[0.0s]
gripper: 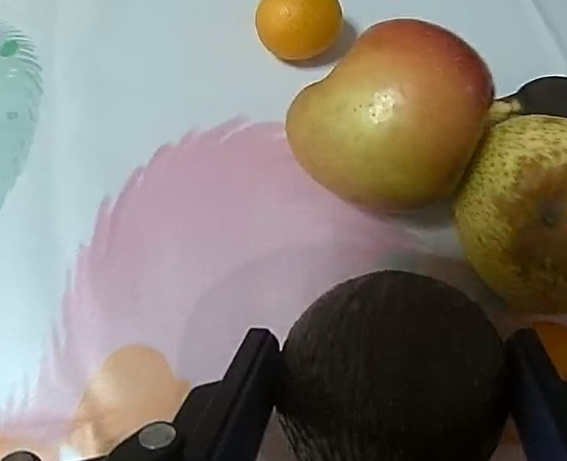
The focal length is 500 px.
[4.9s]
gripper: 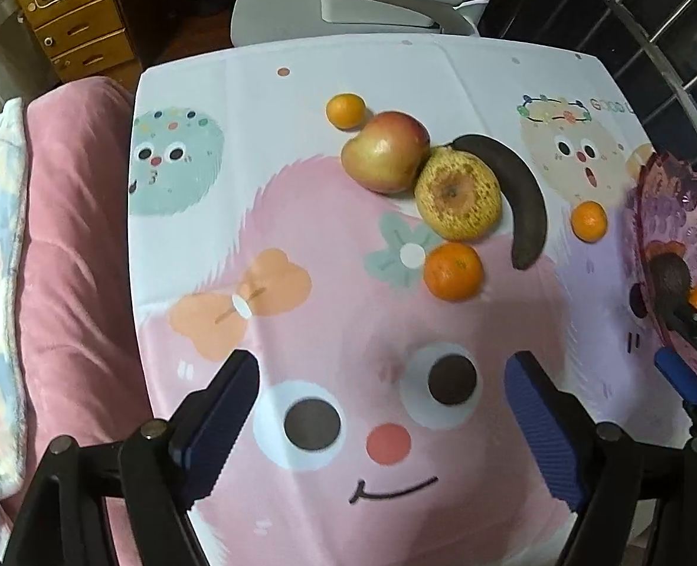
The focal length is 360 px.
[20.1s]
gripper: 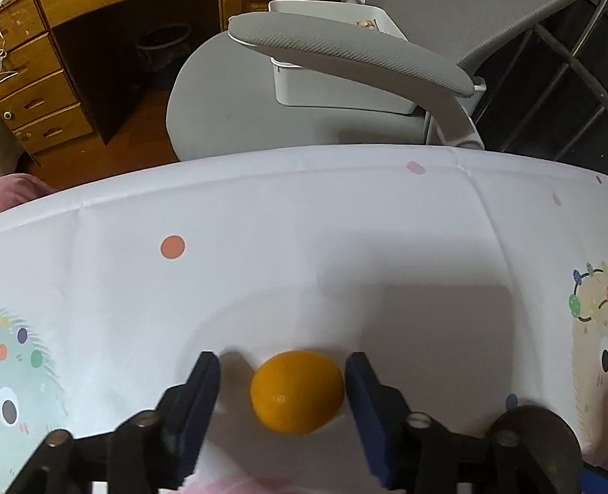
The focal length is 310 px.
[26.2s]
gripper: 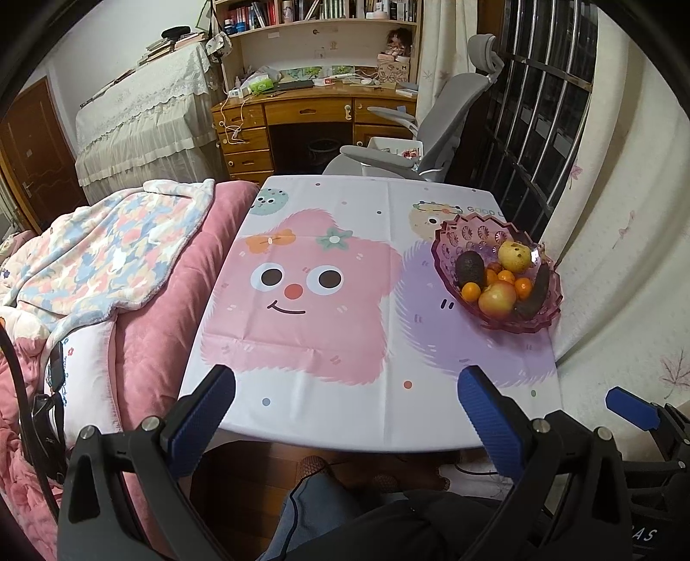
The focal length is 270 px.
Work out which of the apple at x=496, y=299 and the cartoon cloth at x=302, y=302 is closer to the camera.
Out of the apple at x=496, y=299 and the cartoon cloth at x=302, y=302, closest to the camera is the apple.
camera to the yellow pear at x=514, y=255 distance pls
The range from the camera to the yellow pear at x=514, y=255 is 16.5 in.
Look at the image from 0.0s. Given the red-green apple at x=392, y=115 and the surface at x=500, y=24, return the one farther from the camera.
Of the red-green apple at x=392, y=115 and the surface at x=500, y=24, the camera is farther from the surface at x=500, y=24.
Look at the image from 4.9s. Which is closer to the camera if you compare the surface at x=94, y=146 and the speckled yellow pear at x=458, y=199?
Of the surface at x=94, y=146 and the speckled yellow pear at x=458, y=199, the camera is closer to the speckled yellow pear at x=458, y=199.
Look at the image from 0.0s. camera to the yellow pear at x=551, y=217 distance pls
Relative to the camera, the yellow pear at x=551, y=217 sits at a depth of 5.5 in.
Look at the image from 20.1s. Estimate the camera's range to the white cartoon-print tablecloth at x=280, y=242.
The depth at the white cartoon-print tablecloth at x=280, y=242 is 5.9 in.
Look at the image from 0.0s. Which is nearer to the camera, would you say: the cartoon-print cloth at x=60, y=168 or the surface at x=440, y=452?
The cartoon-print cloth at x=60, y=168 and the surface at x=440, y=452 differ in depth, and the closer of them is the surface at x=440, y=452.
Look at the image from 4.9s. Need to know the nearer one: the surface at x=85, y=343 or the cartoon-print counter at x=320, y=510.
Between the surface at x=85, y=343 and the cartoon-print counter at x=320, y=510, the one closer to the camera is the cartoon-print counter at x=320, y=510.
